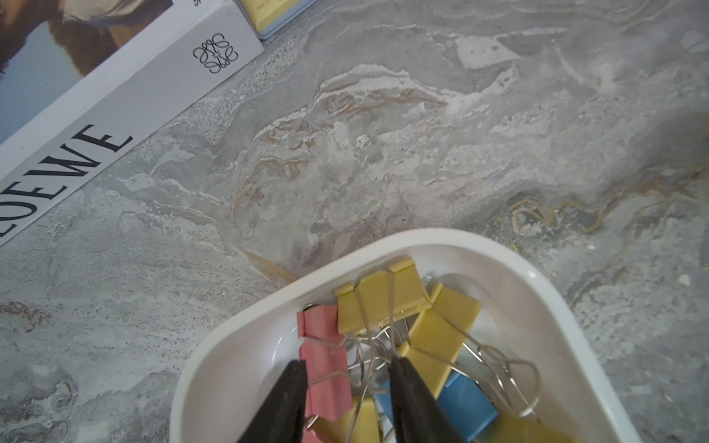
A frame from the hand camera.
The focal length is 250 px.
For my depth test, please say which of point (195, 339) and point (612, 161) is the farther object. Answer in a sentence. Between point (195, 339) and point (612, 161), the greater distance from the camera belongs to point (195, 339).
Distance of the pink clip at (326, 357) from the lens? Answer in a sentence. Along the camera's viewing axis, the pink clip at (326, 357) is 13.6 cm out.
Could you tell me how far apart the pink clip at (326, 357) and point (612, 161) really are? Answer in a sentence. The straight-line distance between the pink clip at (326, 357) and point (612, 161) is 18.8 cm.
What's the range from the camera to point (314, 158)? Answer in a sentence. The camera is separated from point (314, 158) by 16.4 cm.
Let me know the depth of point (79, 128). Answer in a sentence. The distance from the camera to point (79, 128) comes out to 14.9 cm.
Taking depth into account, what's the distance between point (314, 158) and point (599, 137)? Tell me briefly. Straight-line distance, point (314, 158) to point (599, 137): 16.5 cm.
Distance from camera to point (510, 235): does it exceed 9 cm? yes
